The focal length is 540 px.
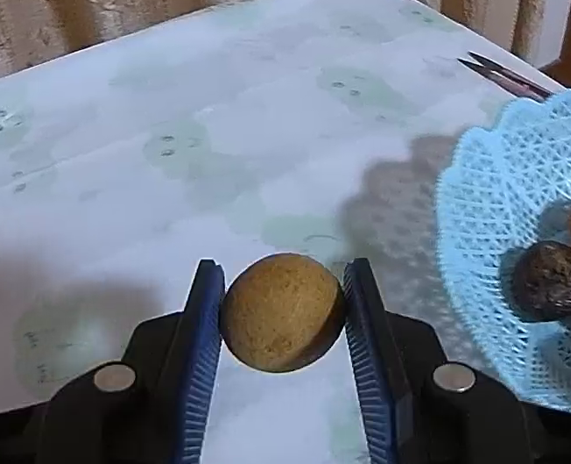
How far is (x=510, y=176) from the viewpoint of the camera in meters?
0.276

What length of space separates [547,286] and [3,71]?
1.870ft

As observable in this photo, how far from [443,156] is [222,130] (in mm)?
148

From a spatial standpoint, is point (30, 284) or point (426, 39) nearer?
point (30, 284)

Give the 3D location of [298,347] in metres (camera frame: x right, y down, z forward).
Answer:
(0.003, 0.024, 0.109)

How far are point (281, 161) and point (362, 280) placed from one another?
0.228 m

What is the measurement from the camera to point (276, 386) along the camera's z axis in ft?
0.780

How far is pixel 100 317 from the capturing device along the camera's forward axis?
265mm

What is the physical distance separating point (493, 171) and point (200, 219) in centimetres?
16.4

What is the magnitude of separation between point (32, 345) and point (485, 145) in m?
0.256

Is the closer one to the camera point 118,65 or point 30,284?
point 30,284

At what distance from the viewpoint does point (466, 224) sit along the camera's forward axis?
0.828 ft

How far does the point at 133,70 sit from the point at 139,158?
108 mm

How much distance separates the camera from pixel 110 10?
556 mm

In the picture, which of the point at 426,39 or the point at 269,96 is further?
the point at 426,39

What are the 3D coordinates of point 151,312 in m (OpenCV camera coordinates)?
(-0.067, 0.042, 0.267)

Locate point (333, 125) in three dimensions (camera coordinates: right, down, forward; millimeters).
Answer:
(32, -70, 354)

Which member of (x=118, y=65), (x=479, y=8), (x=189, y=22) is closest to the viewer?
(x=118, y=65)

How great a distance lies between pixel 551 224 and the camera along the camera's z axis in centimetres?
27.8

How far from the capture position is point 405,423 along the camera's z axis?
74 mm

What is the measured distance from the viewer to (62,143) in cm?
35.8

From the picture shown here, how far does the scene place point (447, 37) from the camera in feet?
1.398

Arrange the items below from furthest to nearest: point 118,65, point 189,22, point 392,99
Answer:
point 189,22 > point 118,65 > point 392,99
